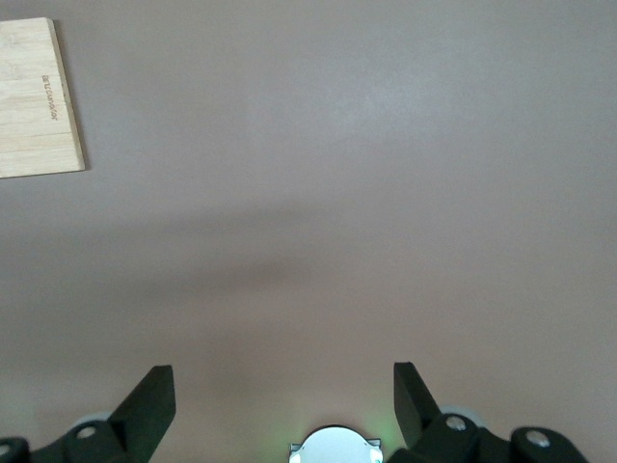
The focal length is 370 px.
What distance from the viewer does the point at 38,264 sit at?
682mm

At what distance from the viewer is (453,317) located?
677mm

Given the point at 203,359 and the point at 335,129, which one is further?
the point at 203,359

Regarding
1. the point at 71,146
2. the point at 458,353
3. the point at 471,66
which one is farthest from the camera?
the point at 458,353

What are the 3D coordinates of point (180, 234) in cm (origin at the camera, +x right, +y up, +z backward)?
(-23.1, -0.3, -66.0)

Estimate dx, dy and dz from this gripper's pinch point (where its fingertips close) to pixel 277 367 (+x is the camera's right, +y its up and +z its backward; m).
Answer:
(-0.054, -0.196, -0.547)

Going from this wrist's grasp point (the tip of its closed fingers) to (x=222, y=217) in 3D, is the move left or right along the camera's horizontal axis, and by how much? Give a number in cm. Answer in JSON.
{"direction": "left", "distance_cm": 14.4}

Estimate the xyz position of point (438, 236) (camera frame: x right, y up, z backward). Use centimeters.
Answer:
(22.0, -0.6, -64.5)

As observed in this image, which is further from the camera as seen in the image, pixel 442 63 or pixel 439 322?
pixel 439 322

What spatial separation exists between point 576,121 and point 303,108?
441 mm

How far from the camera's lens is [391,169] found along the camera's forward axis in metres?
0.623

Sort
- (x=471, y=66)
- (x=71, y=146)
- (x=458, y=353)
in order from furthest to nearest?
(x=458, y=353) > (x=71, y=146) > (x=471, y=66)

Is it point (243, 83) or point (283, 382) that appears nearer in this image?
point (243, 83)

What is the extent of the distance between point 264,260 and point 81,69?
0.436m

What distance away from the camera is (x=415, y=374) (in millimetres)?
135

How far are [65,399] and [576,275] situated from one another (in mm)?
1002

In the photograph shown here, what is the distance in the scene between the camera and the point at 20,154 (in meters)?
0.626

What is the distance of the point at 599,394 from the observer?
70.0 centimetres

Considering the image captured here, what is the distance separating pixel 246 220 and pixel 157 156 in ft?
0.604

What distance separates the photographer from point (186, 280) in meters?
0.679

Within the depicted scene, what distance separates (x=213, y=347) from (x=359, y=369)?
0.917 feet

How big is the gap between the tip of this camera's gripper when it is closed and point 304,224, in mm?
491

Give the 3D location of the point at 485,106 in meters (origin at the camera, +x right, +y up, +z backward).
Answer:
(0.281, 0.203, -0.596)

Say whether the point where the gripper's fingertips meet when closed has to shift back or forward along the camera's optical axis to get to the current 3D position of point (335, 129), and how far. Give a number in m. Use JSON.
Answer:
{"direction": "forward", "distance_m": 0.448}

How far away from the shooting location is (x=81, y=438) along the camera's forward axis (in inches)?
3.93

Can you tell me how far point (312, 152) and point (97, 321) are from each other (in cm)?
51.4

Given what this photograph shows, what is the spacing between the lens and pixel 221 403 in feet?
2.406
